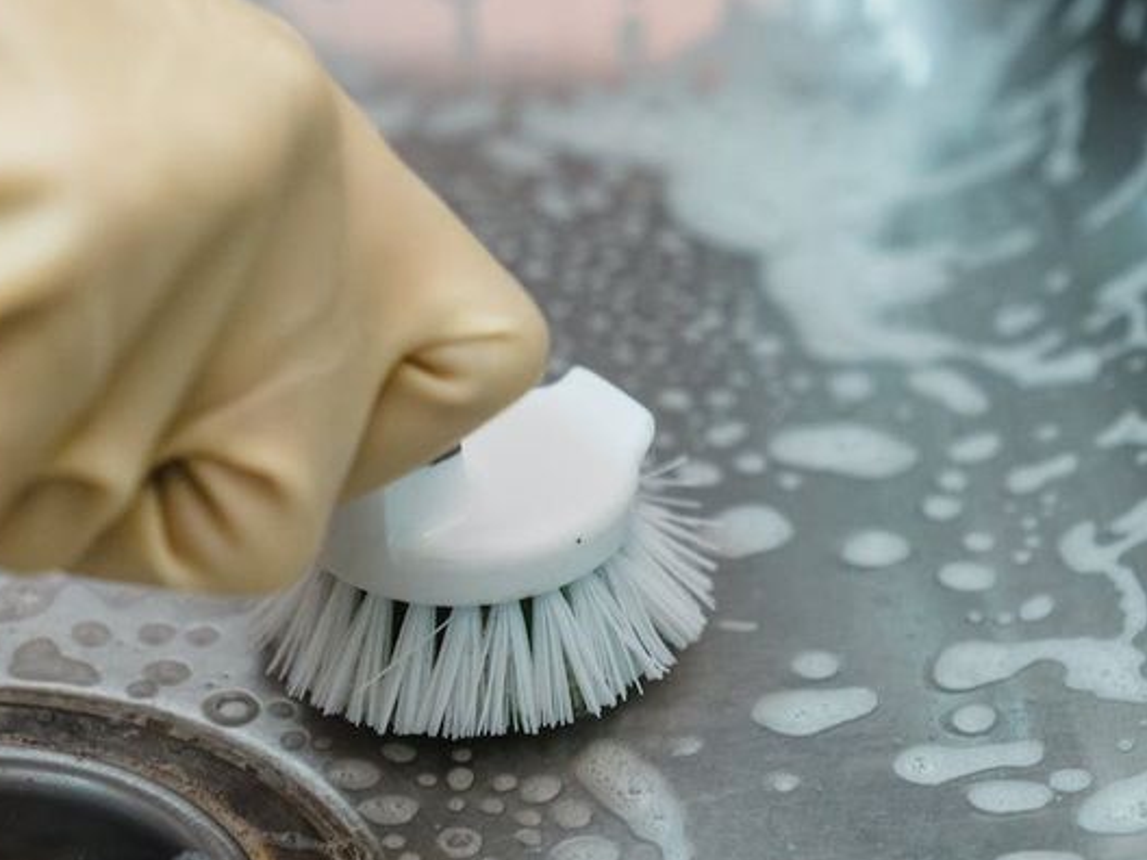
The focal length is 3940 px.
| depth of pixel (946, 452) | 26.1 inches |
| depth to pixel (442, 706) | 23.4 inches |
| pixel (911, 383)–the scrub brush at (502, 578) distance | 4.9 inches |
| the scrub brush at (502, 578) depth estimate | 22.7 inches |
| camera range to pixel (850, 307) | 27.3 inches |
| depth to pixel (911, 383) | 26.6 inches |
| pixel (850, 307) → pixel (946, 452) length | 1.7 inches |
